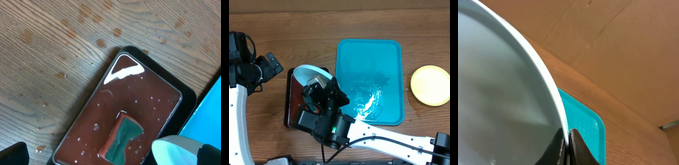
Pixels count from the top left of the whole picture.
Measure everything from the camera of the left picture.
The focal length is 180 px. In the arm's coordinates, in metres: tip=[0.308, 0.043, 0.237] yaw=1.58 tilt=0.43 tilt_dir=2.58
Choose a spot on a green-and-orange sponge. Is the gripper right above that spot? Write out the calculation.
Green-and-orange sponge: at (123, 138)
Where the gripper would land: (81, 94)
Offset right in the image ≈ 0.079 m
Offset up in the image ≈ -0.086 m
Image right, in the arm's axes = (cos(yaw), sin(yaw)) = (cos(1.58), sin(1.58)) = (-0.009, 1.000)
Image up, in the arm's axes = (-sin(yaw), cos(yaw)) = (-1.000, -0.009)
Move = offset right × image right + offset up × image up = 0.079 × (-0.009, 1.000) + (-0.086) × (-1.000, -0.009) = (0.085, 0.080) m
New position = tip + move = (0.308, 0.043) + (0.085, 0.080) = (0.393, 0.123) m
Distance to move = √(0.085² + 0.080²) = 0.117 m
Lined up (within 0.02 m)? 0.117 ≥ 0.02, so no
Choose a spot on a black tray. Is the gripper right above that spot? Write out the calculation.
Black tray: at (61, 154)
Where the gripper would land: (81, 94)
Offset right in the image ≈ -0.039 m
Offset up in the image ≈ -0.114 m
Image right, in the arm's axes = (cos(yaw), sin(yaw)) = (cos(1.58), sin(1.58)) = (-0.009, 1.000)
Image up, in the arm's axes = (-sin(yaw), cos(yaw)) = (-1.000, -0.009)
Move = offset right × image right + offset up × image up = -0.039 × (-0.009, 1.000) + (-0.114) × (-1.000, -0.009) = (0.114, -0.038) m
New position = tip + move = (0.308, 0.043) + (0.114, -0.038) = (0.422, 0.005) m
Distance to move = √(0.114² + (-0.038)²) = 0.120 m
Lined up (within 0.02 m)? 0.120 ≥ 0.02, so no
